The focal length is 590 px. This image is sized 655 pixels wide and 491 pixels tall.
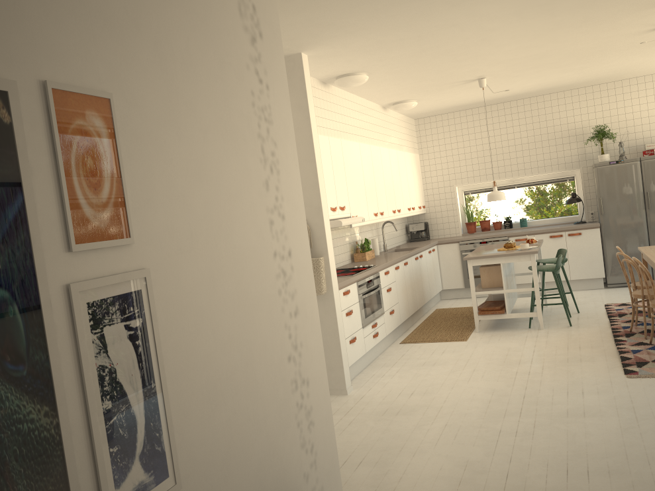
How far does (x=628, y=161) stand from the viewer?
796 cm

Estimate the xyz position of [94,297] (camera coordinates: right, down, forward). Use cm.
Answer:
(-40, 9, 102)

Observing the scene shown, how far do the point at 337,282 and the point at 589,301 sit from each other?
163 inches

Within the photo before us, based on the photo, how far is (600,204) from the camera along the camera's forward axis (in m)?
8.14

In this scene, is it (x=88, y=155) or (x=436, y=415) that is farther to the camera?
(x=436, y=415)

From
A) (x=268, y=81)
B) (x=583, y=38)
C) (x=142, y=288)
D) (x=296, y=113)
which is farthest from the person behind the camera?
(x=583, y=38)

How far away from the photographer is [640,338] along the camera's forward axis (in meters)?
5.45

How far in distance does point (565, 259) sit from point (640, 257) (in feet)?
5.80

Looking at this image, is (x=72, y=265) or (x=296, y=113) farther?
(x=296, y=113)

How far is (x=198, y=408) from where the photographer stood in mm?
1266

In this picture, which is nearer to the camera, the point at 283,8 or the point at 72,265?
the point at 72,265

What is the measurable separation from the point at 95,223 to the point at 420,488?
8.86 feet

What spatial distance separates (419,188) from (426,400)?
524 cm

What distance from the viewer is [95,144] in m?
1.06

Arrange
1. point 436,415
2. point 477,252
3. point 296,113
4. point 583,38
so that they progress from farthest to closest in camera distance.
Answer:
point 477,252
point 583,38
point 296,113
point 436,415

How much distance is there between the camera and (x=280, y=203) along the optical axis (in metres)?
1.72

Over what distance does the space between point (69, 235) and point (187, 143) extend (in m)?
0.42

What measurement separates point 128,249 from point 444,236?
28.6 ft

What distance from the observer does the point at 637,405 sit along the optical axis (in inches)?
155

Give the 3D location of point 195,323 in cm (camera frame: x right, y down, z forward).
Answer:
(-29, 17, 129)

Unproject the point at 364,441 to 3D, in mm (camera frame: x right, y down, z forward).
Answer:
(249, 1312, 3944)

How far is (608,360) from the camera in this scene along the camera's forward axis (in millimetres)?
4962

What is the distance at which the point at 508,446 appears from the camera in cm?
356
